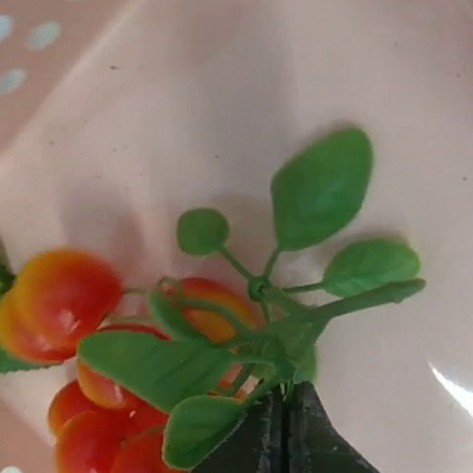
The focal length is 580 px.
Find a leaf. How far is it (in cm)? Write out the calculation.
Position in the image: (319, 187)
Edge pixels: (273, 222), (372, 156)
Apparent size = sqrt((372 - 273)**2 + (222 - 156)**2) = 119 px
True size ~ 2.9 cm
Distance = focal length * true size / apparent size = 580 * 2.9 / 119 = 14.1 cm
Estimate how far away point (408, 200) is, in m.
0.137
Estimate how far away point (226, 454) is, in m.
0.097
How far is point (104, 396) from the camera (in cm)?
15.4
